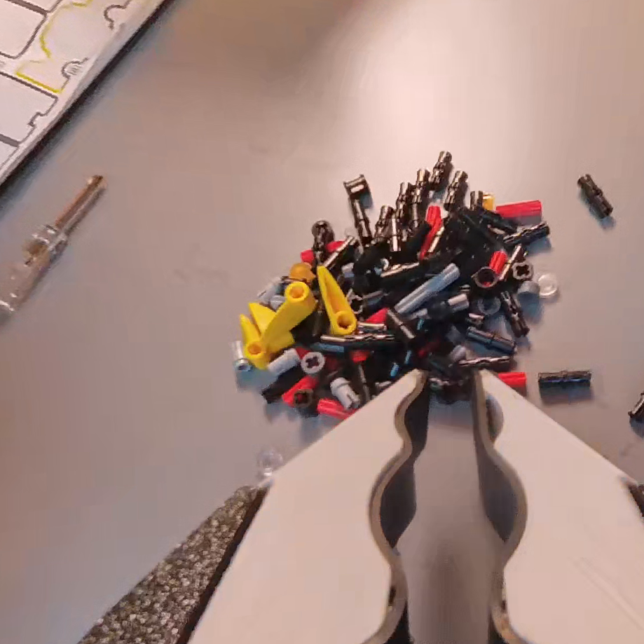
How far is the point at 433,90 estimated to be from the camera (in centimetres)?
24.1

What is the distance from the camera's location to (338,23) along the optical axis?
0.901ft

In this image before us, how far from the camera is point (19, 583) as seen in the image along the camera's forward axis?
185 millimetres

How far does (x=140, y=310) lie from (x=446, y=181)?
119mm

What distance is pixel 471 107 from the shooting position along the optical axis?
0.760ft

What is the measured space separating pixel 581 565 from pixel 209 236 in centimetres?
19.2

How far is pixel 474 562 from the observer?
146 mm

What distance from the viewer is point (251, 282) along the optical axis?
0.22 metres

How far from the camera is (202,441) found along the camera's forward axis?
7.56 inches

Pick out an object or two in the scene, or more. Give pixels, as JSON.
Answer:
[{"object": "clear-handled screwdriver", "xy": [44, 247]}]

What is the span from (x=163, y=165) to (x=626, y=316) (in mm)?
187

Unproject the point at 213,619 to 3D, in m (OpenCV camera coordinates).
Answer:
(-0.014, 0.039, 0.072)

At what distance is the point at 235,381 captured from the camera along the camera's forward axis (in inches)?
7.88

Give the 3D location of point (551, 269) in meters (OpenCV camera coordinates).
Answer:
(0.078, -0.018, 0.186)
